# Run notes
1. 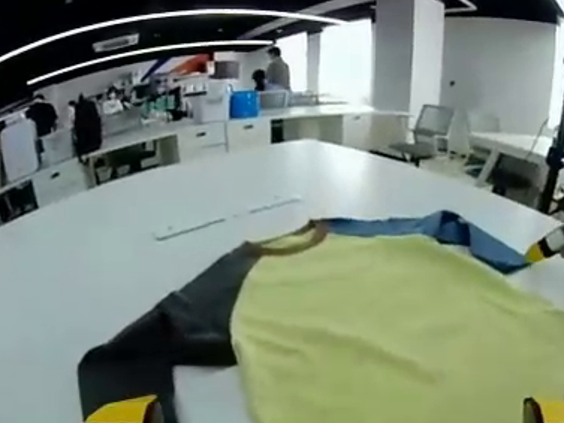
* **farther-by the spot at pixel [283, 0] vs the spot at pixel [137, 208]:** 441 centimetres.
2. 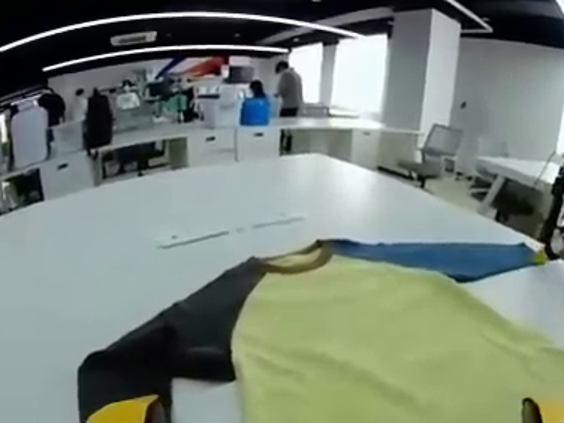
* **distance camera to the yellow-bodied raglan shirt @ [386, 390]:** 24 centimetres.
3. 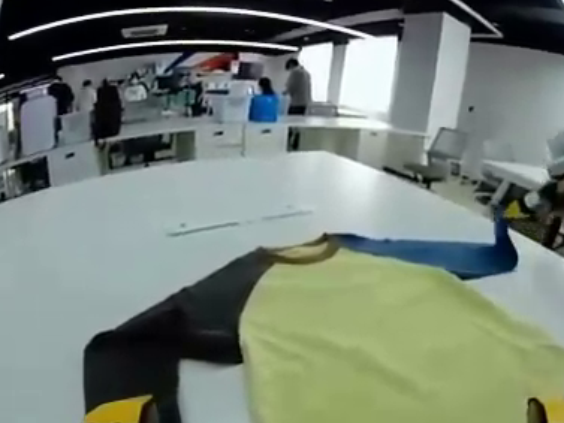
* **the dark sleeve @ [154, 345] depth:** 29 centimetres.
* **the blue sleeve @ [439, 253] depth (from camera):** 50 centimetres.
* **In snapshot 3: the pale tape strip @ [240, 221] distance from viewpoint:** 60 centimetres.
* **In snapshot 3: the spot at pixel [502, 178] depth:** 196 centimetres.
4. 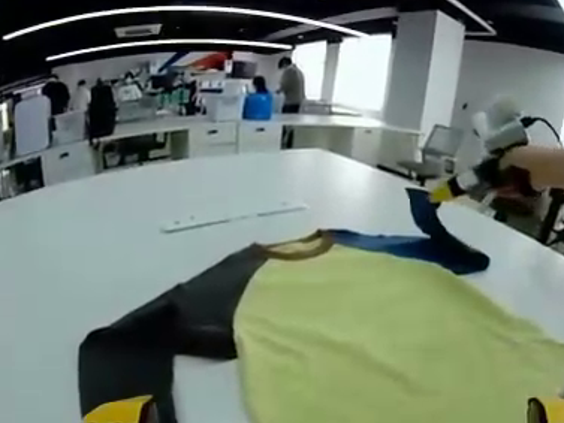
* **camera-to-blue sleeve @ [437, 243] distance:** 50 centimetres.
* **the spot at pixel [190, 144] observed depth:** 235 centimetres.
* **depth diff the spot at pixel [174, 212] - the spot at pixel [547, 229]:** -14 centimetres.
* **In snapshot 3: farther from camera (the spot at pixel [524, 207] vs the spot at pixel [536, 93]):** The spot at pixel [536, 93].
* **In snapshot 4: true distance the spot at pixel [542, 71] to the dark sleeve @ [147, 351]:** 568 centimetres.
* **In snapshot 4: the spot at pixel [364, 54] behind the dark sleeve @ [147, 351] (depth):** 541 centimetres.
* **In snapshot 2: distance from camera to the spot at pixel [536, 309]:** 34 centimetres.
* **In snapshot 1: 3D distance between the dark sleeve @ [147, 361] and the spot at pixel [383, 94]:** 480 centimetres.
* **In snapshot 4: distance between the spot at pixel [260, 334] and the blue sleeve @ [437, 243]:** 35 centimetres.
